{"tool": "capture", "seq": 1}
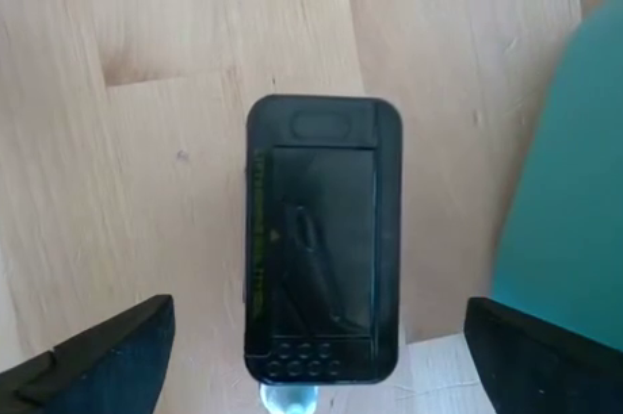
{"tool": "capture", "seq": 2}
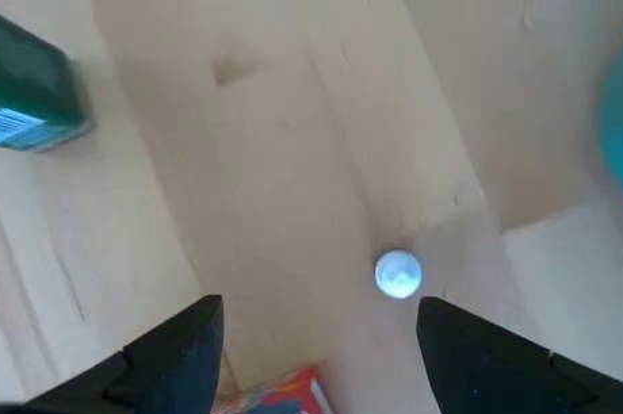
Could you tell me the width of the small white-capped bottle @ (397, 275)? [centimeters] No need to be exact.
About 2 centimeters
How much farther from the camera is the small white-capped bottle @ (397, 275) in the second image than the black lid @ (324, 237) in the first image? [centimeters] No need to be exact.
9 centimeters
